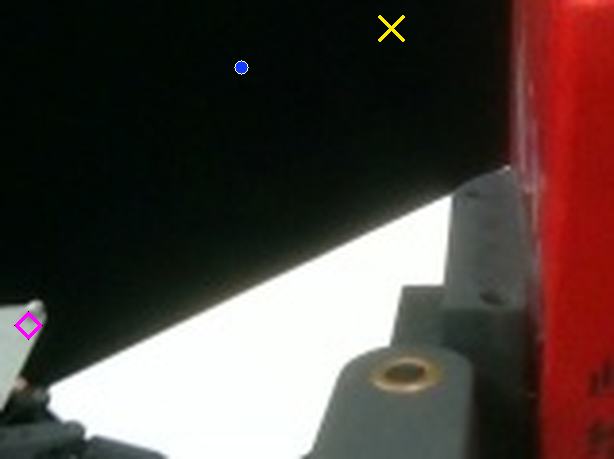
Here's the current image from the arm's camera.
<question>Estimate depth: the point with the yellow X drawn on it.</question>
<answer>around 1.47 metres</answer>
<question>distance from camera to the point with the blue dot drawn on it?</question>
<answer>around 1.36 metres</answer>
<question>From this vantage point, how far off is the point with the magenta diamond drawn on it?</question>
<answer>around 0.34 metres</answer>
